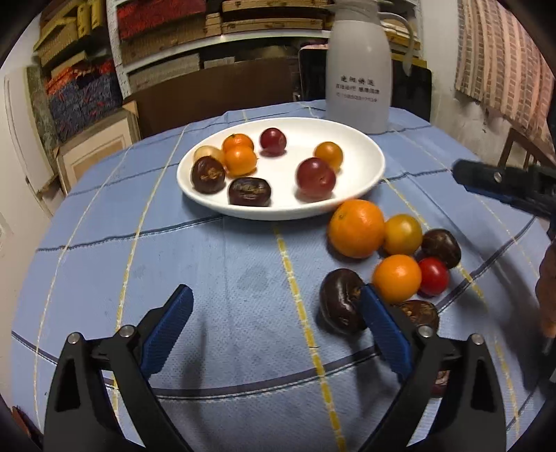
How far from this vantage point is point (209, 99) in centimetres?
90.1

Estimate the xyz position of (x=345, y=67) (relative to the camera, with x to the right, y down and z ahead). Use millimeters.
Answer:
(126, -290, 288)

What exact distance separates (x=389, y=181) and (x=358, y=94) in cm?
19.4

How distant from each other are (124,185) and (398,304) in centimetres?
41.5

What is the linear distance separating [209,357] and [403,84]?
5.690ft

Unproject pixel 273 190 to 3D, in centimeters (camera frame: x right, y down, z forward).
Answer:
(-0.2, -4.3, 23.5)

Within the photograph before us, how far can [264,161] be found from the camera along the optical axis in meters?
0.283

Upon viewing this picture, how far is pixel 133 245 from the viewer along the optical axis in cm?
20.1

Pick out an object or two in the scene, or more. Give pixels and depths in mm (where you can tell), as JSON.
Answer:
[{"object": "white plate", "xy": [368, 174]}, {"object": "tall white thermos jug", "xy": [358, 66], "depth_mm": 275}, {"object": "red tomato", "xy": [433, 276], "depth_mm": 124}]

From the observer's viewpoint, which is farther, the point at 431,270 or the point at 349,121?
the point at 349,121

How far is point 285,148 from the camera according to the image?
0.308 m

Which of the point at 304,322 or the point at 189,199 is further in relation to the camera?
the point at 189,199

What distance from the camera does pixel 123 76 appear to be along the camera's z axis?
2.239 feet

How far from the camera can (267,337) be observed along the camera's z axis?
0.131m

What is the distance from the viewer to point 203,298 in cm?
15.5

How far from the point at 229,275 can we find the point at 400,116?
0.559 meters

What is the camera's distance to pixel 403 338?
0.207ft
